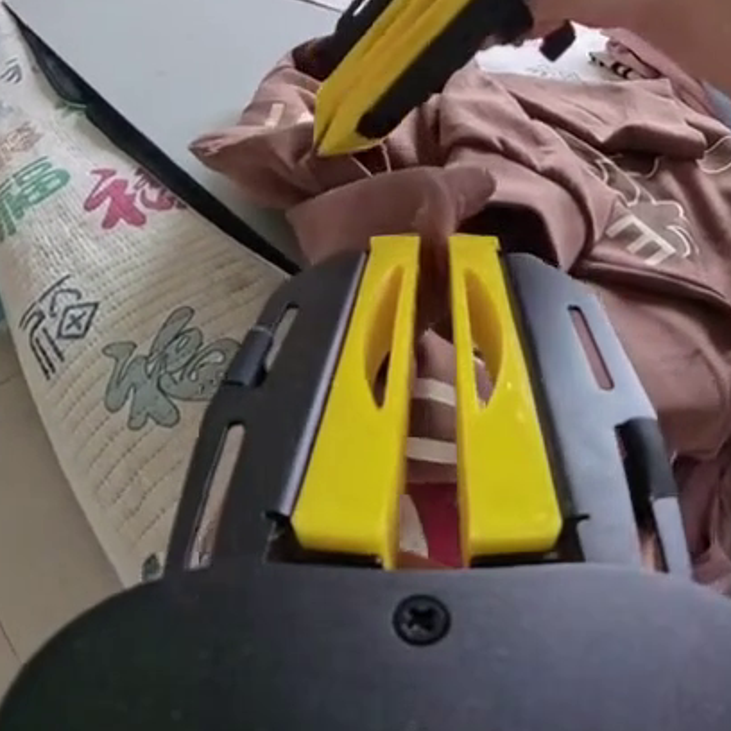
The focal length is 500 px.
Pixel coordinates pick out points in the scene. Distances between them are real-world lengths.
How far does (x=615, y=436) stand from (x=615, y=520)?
0.01 metres

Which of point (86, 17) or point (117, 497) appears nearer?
point (117, 497)

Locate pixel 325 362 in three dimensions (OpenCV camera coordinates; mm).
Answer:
(-7, 0, 90)

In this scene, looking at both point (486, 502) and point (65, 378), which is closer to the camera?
point (486, 502)

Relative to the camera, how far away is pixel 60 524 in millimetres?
684

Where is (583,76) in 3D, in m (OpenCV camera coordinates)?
(0.308, -0.399, 0.580)

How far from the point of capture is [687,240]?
315mm

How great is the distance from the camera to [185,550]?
7.2 cm

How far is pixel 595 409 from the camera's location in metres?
0.08

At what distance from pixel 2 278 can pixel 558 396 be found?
43.2 cm

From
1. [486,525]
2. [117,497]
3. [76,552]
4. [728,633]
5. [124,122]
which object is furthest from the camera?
[76,552]

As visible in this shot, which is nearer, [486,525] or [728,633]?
[728,633]

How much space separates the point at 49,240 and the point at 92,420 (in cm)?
17.0

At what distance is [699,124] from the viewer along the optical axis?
1.267ft

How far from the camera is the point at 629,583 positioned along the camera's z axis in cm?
5.3

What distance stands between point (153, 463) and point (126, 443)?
0.02m

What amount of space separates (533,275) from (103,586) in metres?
0.75

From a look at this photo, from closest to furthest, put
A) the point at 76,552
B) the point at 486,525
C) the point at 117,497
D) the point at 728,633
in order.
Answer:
the point at 728,633 → the point at 486,525 → the point at 117,497 → the point at 76,552

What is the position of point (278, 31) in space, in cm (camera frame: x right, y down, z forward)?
(-14.0, -46.4, 60.5)

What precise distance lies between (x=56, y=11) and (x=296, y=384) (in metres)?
1.09

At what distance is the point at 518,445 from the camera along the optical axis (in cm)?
7.5

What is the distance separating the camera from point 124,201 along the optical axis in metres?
0.37

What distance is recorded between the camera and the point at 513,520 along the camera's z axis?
0.07 m
